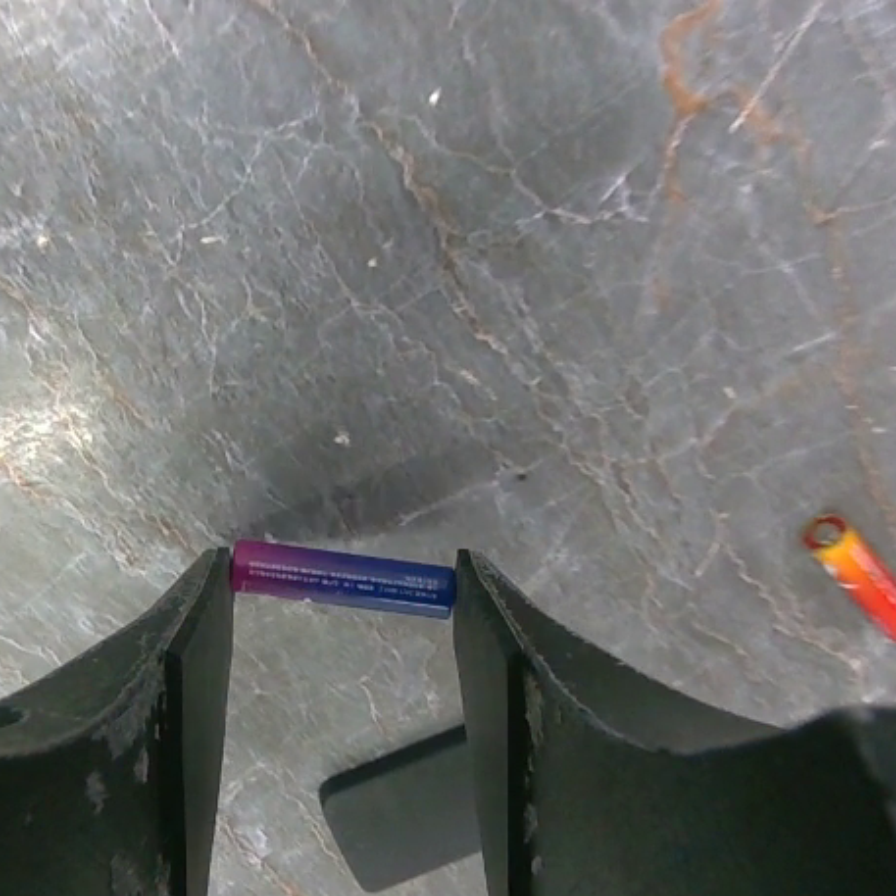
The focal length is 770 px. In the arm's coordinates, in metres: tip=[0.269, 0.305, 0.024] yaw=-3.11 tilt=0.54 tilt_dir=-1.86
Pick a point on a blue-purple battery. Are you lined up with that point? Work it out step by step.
Blue-purple battery: pixel (300, 573)
Going straight down, the gripper lands at: (343, 565)
Gap right in the image ~ -0.008 m
Gap up in the image ~ 0.000 m
Image right, in the arm's axes = (cos(yaw), sin(yaw)) = (cos(-3.11), sin(-3.11)) = (-1.000, -0.032)
Image up, in the arm's axes = (-sin(yaw), cos(yaw)) = (0.032, -1.000)
Move = gap right * image right + gap up * image up = -0.008 * (-1.000, -0.032) + 0.000 * (0.032, -1.000) = (0.008, 0.000) m
New position = tip + move = (0.269, 0.305) + (0.008, 0.000) = (0.277, 0.305) m
Distance to move = sqrt(0.008**2 + 0.000**2) = 0.008 m
Lined up (within 0.02 m)? 0.008 < 0.02, so yes
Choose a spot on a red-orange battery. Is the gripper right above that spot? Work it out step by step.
Red-orange battery: pixel (836, 544)
Going straight down, the gripper lands at: (343, 565)
Gap right in the image ~ 0.113 m
Gap up in the image ~ -0.007 m, ignoring height (the point only appears above the landing spot because of the viewpoint)
Image right, in the arm's axes = (cos(yaw), sin(yaw)) = (cos(-3.11), sin(-3.11)) = (-1.000, -0.032)
Image up, in the arm's axes = (-sin(yaw), cos(yaw)) = (0.032, -1.000)
Move = gap right * image right + gap up * image up = 0.113 * (-1.000, -0.032) + (-0.007) * (0.032, -1.000) = (-0.113, 0.003) m
New position = tip + move = (0.269, 0.305) + (-0.113, 0.003) = (0.156, 0.308) m
Distance to move = sqrt((-0.113)**2 + 0.003**2) = 0.113 m
Lined up (within 0.02 m)? 0.113 >= 0.02, so no
